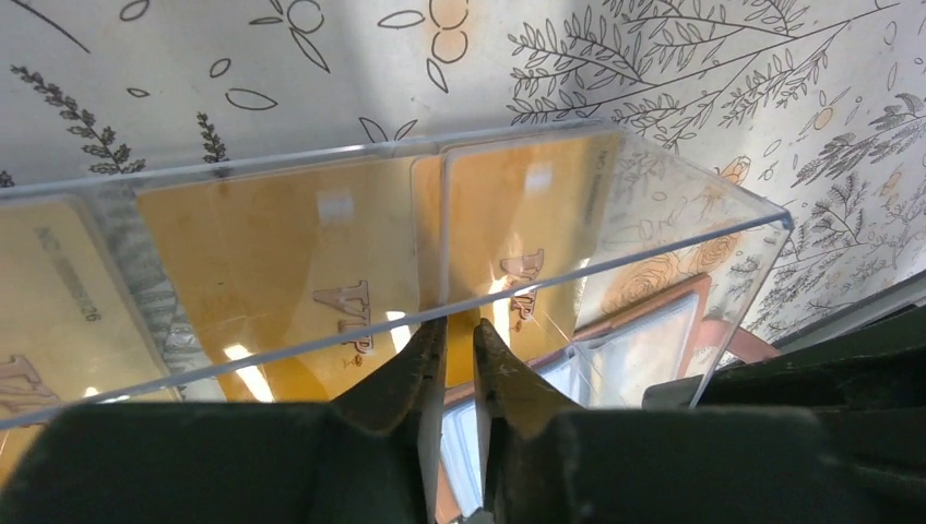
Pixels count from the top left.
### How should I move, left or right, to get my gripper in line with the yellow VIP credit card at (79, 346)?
Left

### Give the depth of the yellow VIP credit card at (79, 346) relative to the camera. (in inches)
4.3in

